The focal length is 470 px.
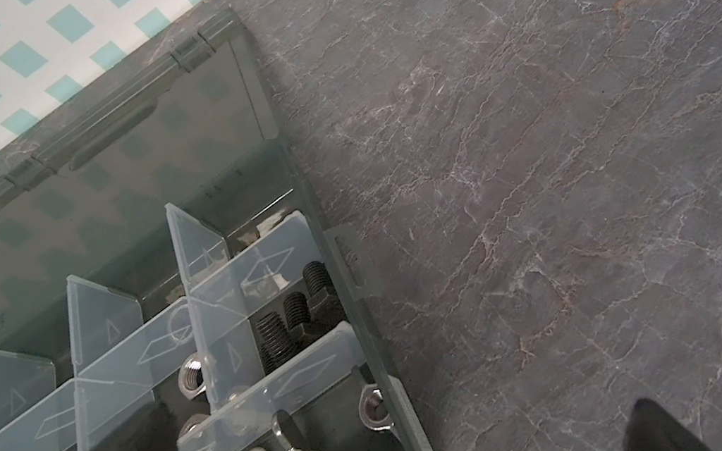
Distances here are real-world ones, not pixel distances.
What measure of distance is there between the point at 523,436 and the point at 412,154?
0.538 ft

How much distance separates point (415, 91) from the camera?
32.6 centimetres

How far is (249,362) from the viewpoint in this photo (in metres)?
0.28

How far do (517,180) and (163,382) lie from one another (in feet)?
0.82

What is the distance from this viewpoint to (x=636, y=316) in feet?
0.73

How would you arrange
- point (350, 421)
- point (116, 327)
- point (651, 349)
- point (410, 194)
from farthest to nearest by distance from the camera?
point (116, 327) > point (410, 194) > point (350, 421) > point (651, 349)

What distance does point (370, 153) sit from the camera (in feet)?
1.06

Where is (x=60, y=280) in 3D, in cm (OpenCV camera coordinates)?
(-23.4, 3.7, 40.4)

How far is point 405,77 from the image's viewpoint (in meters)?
0.34

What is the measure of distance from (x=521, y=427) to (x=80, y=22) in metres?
0.54

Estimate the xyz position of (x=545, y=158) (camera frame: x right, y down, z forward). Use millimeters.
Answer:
(110, -38, 269)

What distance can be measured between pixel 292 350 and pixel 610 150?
0.662 feet

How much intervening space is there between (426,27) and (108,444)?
32.5cm

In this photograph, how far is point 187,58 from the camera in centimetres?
43.6

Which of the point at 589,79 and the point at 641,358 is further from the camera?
the point at 589,79

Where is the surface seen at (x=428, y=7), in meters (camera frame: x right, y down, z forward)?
(0.053, -0.160, 0.351)

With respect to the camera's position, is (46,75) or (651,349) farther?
(46,75)

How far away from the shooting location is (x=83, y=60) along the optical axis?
528 mm

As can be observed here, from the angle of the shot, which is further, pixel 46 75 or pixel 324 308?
pixel 46 75

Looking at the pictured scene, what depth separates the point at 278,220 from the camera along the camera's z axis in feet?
1.09

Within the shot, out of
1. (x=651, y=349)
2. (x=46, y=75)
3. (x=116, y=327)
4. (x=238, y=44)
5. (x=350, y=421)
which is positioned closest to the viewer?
(x=651, y=349)

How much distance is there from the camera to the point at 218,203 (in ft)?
1.05

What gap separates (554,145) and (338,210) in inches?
5.59
